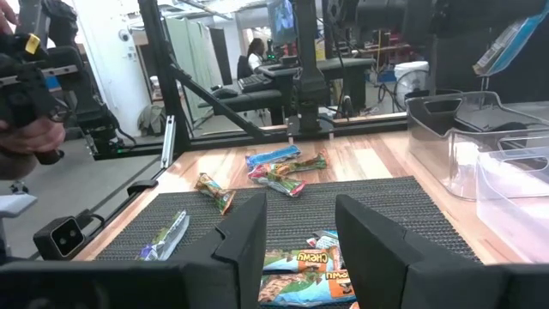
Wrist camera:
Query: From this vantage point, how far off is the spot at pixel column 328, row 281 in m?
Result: 0.277
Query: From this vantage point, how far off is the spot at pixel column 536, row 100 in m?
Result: 3.578
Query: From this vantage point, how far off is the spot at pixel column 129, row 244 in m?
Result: 0.412
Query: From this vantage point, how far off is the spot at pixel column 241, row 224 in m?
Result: 0.078
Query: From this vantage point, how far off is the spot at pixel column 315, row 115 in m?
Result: 0.751
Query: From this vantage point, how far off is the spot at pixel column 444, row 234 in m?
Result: 0.348
